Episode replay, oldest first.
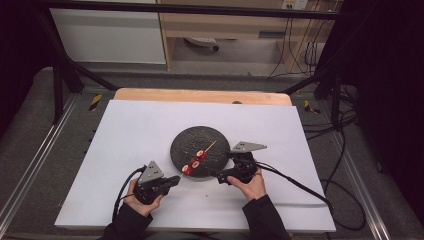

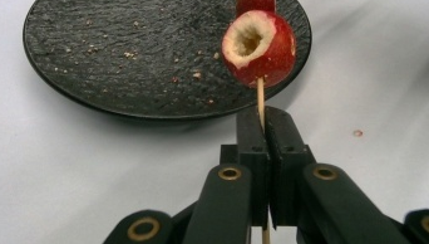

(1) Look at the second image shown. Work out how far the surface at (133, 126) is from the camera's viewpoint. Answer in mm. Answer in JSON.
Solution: {"answer_mm": 175}
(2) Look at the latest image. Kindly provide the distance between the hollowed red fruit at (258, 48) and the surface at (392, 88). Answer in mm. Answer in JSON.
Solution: {"answer_mm": 171}
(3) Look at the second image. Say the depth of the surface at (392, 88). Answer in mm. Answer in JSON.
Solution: {"answer_mm": 206}
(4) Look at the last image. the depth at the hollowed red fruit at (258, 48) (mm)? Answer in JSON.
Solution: {"answer_mm": 91}
